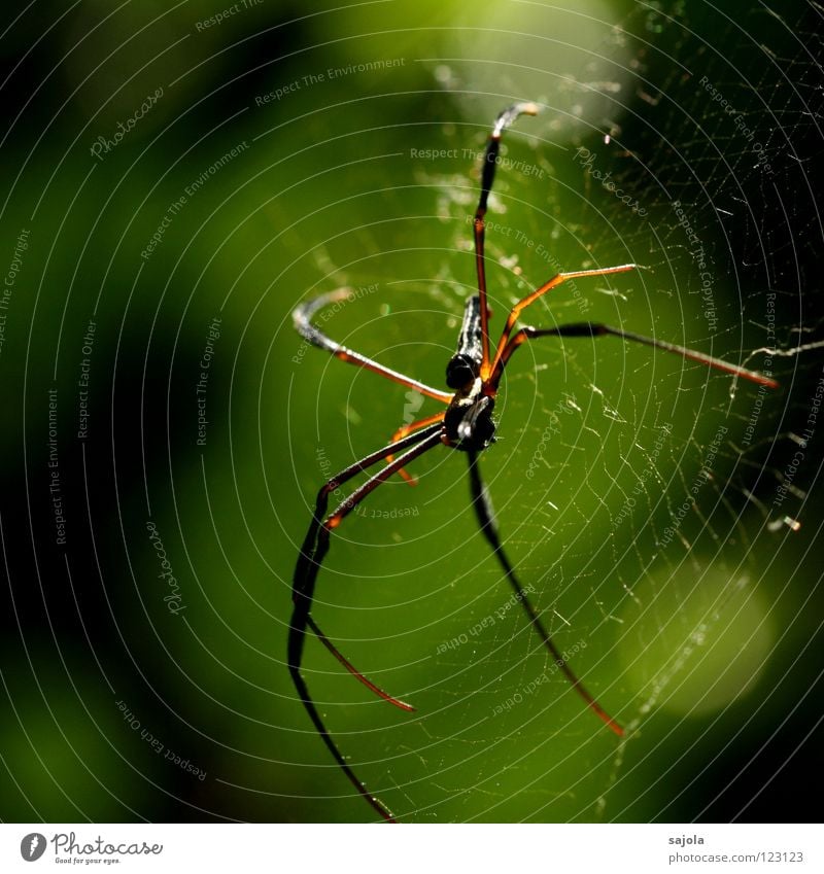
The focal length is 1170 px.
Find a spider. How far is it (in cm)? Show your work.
Pixel: (447, 432)
Edge pixels: (323, 741), (535, 108)
Size in the image = sqrt((535 - 323)**2 + (741 - 108)**2) = 668 px
Actual size ~ 10.5 cm
Depth = focal length * actual size / size in the image = 1170 * 10.5 / 668 = 18.4 cm
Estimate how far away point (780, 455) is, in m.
0.200
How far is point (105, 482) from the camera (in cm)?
21.9
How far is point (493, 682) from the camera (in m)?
0.200
